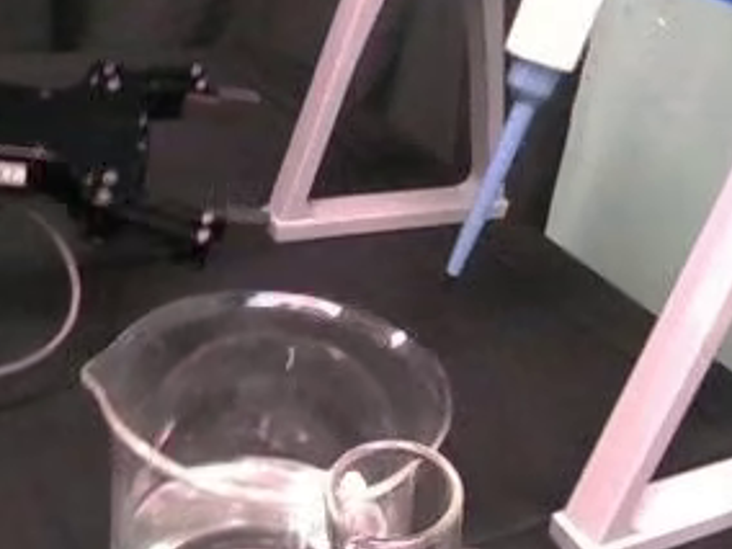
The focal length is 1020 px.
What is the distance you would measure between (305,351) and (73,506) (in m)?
0.13

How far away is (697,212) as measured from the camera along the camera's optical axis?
899 millimetres

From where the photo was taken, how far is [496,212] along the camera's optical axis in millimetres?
662

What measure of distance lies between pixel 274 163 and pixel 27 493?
13.89 inches

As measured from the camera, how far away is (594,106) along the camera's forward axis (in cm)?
98.1

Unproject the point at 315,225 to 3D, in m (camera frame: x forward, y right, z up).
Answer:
(0.601, -0.030, 0.029)

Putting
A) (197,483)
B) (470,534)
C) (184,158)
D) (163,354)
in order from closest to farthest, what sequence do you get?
(197,483)
(163,354)
(470,534)
(184,158)

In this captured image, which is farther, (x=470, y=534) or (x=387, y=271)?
(x=387, y=271)

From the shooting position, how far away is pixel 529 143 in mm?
925

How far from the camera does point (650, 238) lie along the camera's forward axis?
3.116 ft

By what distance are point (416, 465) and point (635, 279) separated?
2.873ft

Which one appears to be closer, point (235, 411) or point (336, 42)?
point (235, 411)

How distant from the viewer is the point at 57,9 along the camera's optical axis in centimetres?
82.0

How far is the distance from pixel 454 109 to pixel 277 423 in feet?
2.26

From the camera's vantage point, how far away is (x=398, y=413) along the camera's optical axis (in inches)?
11.61

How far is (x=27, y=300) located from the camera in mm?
498

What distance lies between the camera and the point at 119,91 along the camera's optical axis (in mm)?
438

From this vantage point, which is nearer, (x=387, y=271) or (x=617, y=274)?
(x=387, y=271)

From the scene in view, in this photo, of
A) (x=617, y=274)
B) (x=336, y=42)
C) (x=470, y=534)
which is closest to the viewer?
(x=470, y=534)

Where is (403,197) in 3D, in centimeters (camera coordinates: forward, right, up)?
(64.4, 2.3, 4.9)

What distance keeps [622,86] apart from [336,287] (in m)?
0.50

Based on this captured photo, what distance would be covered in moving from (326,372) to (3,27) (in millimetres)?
600

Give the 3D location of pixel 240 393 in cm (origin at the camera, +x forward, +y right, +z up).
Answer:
(31.9, -4.0, -3.7)
